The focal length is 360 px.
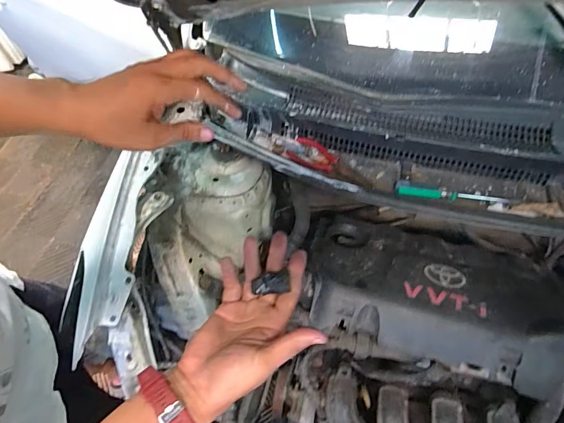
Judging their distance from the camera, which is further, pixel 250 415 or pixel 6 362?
pixel 250 415

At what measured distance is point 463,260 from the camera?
2.147 feet

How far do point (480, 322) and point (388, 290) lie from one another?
0.459ft

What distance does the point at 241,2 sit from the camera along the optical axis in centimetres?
51.2

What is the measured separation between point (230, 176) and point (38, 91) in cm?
37.5

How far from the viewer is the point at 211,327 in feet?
1.252

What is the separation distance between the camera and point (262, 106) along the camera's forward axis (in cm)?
62.1

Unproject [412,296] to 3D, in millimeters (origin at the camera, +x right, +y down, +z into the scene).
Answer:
(207, 136, 578)

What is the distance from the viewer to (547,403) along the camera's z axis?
0.533 m

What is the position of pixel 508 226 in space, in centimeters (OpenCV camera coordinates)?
(31.6, 2.1, 50.9)

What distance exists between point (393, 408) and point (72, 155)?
195.6 cm

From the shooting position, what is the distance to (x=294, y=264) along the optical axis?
1.315 ft

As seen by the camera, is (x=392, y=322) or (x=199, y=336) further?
(x=392, y=322)

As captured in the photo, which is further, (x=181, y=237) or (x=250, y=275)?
(x=181, y=237)

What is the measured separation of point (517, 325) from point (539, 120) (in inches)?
12.55

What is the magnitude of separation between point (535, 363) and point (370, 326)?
0.770 ft

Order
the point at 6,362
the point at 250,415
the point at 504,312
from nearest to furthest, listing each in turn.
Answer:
the point at 6,362 < the point at 504,312 < the point at 250,415

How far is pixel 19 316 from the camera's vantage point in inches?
16.02

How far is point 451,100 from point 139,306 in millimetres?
615

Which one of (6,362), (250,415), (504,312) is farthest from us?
(250,415)

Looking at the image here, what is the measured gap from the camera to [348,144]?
0.614m

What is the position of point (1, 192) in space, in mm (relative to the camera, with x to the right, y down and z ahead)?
(-1350, -89, 1754)

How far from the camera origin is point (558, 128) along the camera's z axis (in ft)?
1.854
